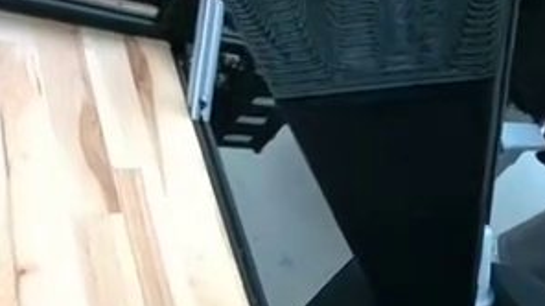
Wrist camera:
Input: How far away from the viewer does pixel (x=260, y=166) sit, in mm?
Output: Around 1916 mm.
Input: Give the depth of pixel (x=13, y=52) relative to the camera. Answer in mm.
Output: Roughly 597 mm from the viewpoint.
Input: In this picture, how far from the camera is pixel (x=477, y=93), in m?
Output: Pixel (x=477, y=93) sits about 0.060 m away.
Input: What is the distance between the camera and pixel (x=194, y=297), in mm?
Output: 536 mm, roughly.
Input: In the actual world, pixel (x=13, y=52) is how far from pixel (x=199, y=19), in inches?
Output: Somewhere around 7.0 in.
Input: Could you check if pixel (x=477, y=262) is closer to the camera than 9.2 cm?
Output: yes
